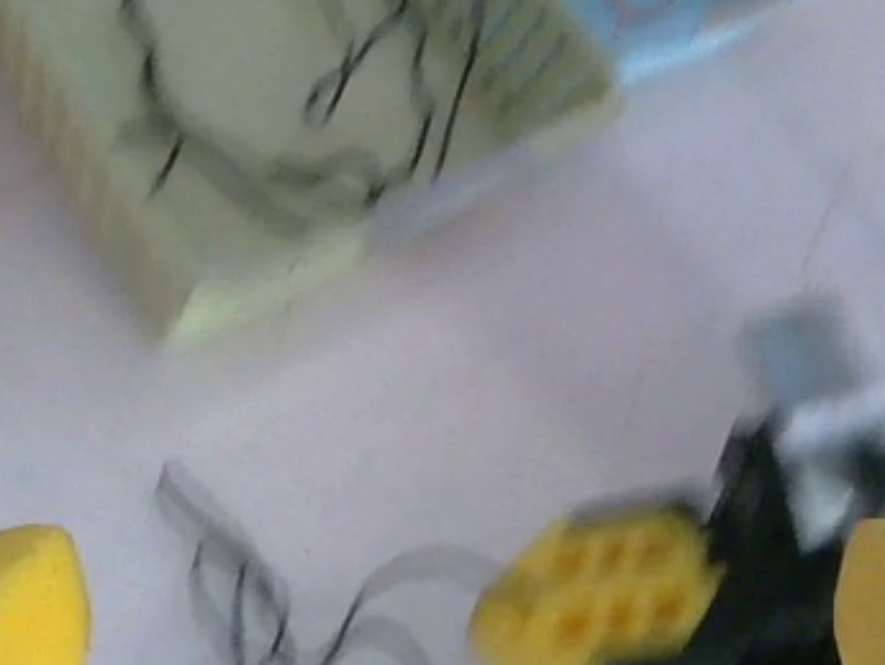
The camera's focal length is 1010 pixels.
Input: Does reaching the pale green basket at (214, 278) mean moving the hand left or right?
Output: left
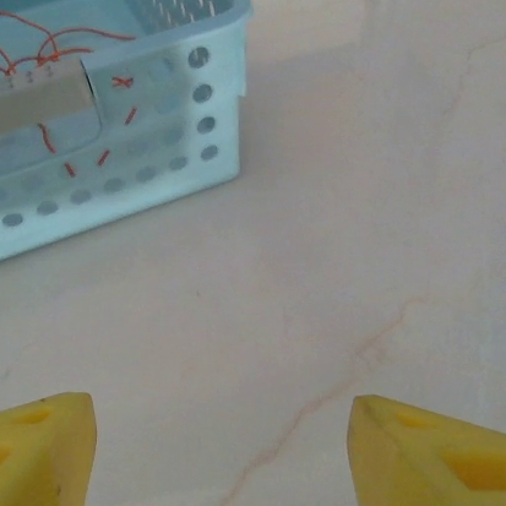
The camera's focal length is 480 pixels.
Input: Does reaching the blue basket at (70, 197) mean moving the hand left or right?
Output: left
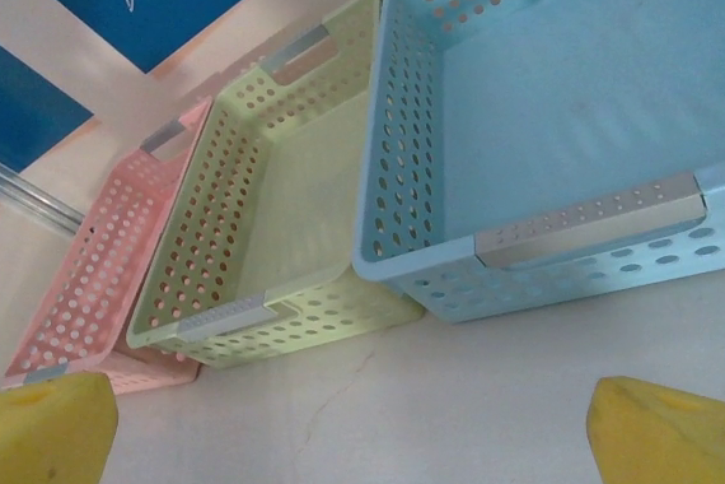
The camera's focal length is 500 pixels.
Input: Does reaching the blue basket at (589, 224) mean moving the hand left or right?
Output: right
